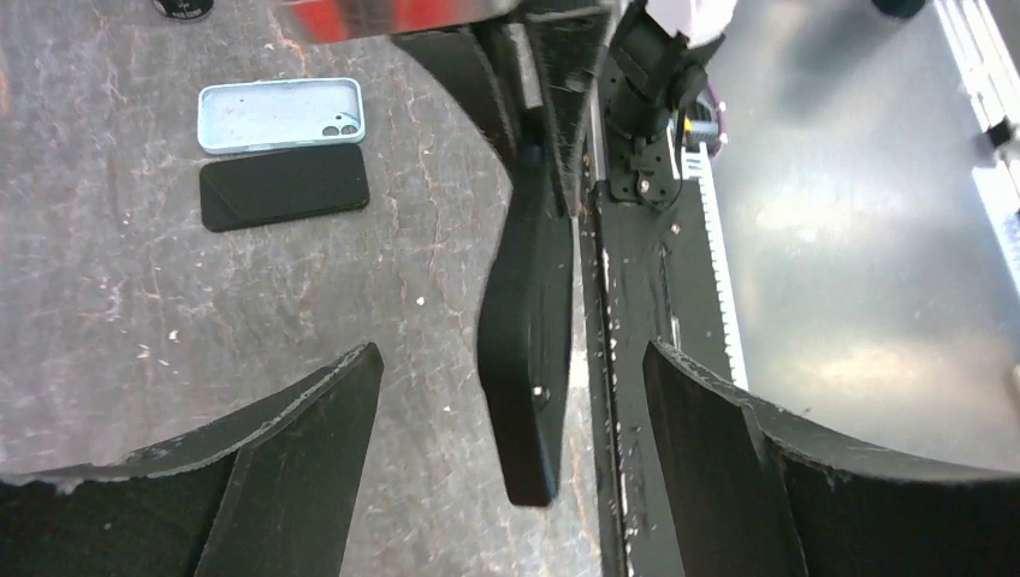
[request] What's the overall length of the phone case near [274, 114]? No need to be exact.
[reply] 16 cm.
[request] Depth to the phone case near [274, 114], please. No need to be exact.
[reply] 51 cm.
